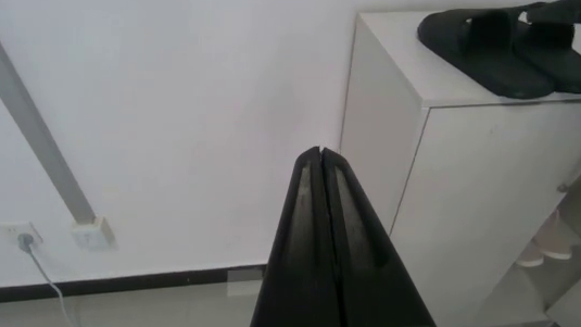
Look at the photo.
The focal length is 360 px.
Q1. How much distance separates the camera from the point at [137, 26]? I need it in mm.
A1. ~526 mm

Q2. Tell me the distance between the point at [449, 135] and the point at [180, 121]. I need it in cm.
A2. ~45.0 cm

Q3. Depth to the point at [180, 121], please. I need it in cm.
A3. ~63.7 cm

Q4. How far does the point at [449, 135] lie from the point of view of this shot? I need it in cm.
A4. ~36.8 cm

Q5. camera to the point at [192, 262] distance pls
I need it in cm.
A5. ~90.9 cm

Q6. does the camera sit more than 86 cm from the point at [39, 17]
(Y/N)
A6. N

